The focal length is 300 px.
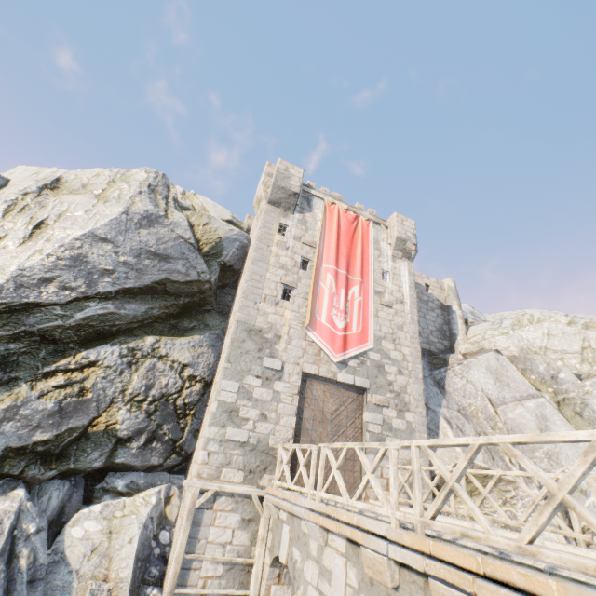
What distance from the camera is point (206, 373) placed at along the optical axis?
38.8ft

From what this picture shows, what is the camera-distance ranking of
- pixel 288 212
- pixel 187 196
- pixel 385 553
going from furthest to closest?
pixel 187 196, pixel 288 212, pixel 385 553

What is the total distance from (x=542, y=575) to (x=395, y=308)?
42.2ft

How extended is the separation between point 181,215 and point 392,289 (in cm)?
1110

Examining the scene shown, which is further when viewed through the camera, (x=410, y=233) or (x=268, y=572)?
(x=410, y=233)

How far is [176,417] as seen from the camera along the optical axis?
10703 mm

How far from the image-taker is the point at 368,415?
1191 centimetres

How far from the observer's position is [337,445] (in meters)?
6.41

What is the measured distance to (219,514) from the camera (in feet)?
28.8

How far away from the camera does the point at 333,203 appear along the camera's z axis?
53.9ft

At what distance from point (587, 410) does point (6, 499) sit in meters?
23.4

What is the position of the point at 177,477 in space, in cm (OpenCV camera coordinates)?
(-426, 634, 1053)

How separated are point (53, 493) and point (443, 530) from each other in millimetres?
10102

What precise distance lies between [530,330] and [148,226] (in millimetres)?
22652

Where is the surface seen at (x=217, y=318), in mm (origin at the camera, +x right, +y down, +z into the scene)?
(-3687, 916, 13641)

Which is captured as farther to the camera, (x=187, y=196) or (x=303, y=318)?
(x=187, y=196)

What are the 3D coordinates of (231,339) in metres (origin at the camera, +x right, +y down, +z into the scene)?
(-2.49, 1.55, 11.16)

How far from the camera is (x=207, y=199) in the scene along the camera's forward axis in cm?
1873

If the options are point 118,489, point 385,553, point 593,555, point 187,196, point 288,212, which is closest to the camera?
point 385,553

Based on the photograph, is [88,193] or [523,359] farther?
[523,359]

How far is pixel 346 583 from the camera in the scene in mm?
5266

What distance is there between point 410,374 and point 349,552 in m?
9.40

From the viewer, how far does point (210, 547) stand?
330 inches
